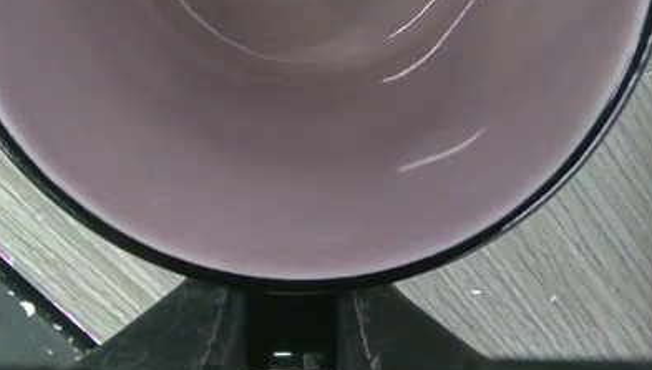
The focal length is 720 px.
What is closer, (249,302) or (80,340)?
(249,302)

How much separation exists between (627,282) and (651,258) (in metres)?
0.01

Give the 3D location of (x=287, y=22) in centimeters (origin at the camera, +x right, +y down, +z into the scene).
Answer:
(-0.9, -3.9, 16.9)

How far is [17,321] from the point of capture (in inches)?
8.83

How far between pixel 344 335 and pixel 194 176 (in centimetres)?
3.8

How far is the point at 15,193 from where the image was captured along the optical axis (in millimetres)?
203

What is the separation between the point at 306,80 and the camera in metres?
0.17

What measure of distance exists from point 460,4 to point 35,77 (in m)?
0.09

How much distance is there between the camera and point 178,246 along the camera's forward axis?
0.10m

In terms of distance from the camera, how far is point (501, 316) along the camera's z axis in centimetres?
22.4

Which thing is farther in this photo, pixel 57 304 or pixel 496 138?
pixel 57 304

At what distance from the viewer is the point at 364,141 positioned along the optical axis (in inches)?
5.31

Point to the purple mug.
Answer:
(296, 2)

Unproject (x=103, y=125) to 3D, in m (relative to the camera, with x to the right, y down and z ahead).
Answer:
(-0.034, -0.009, 0.107)

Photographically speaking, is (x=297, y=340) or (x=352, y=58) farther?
(x=352, y=58)

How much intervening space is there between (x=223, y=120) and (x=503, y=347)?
0.444ft

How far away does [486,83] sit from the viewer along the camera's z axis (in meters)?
0.12

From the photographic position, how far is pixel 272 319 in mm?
113
